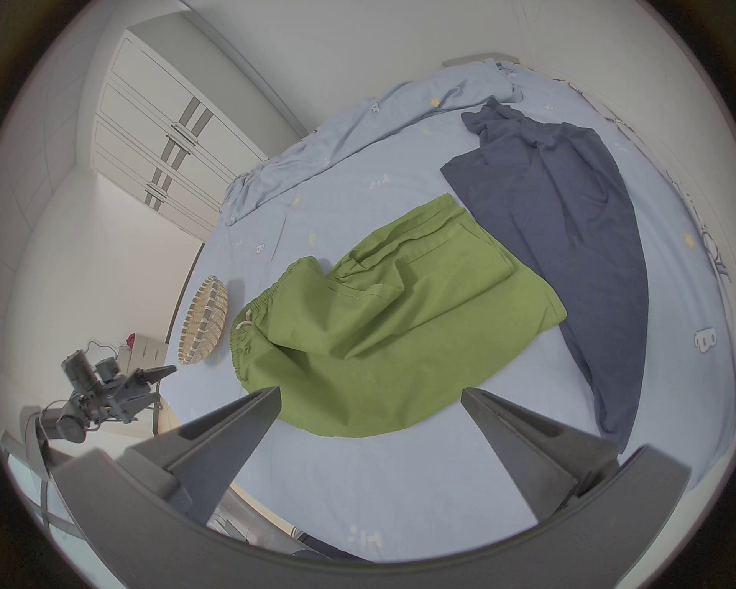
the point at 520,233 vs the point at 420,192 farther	point at 420,192
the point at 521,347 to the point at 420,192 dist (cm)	30.9
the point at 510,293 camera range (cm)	20.3
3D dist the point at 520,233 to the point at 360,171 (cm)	41.6
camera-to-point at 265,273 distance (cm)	48.0
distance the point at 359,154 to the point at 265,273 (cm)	43.7
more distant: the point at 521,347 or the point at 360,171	point at 360,171
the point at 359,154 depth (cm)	51.8
